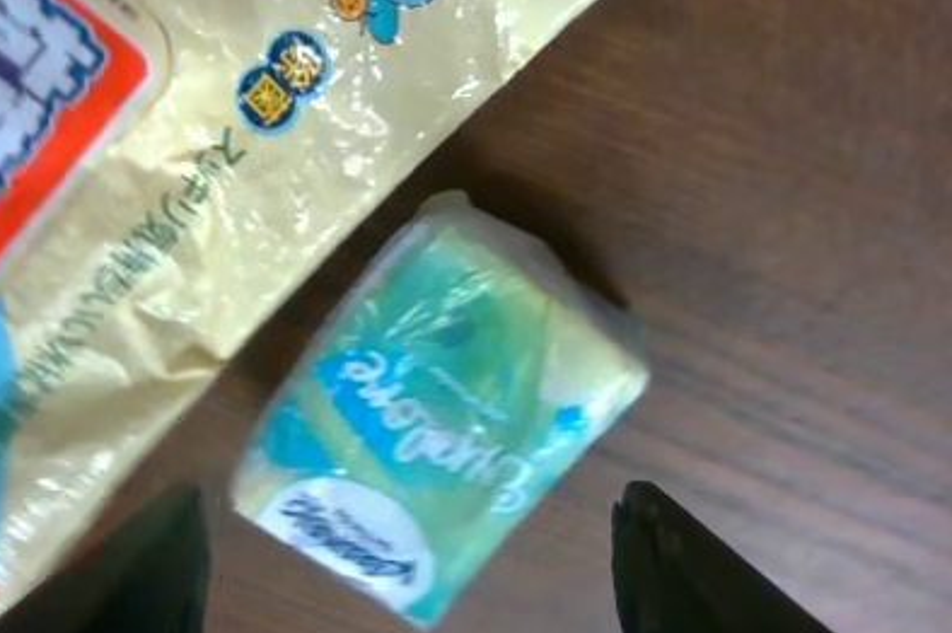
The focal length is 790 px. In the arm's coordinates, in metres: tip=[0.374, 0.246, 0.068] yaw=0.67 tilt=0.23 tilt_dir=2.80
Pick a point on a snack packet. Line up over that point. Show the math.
Snack packet: at (141, 20)
Where the gripper would land: (439, 365)
Error right in the image ≈ -0.055 m
Error up in the image ≈ 0.060 m
Image right, in the arm's axes = (cos(yaw), sin(yaw)) = (cos(0.67), sin(0.67)) = (0.784, 0.621)
Image up, in the arm's axes = (-sin(yaw), cos(yaw)) = (-0.621, 0.784)
Move = error right * image right + error up * image up = -0.055 * (0.784, 0.621) + 0.060 * (-0.621, 0.784) = (-0.080, 0.013) m
Goal = tip + move = (0.374, 0.246) + (-0.080, 0.013) = (0.294, 0.259) m
Distance to move = sqrt((-0.080)^2 + 0.013^2) = 0.081 m
Lined up to begin with (within 0.02 m)? 0.081 >= 0.02, so no
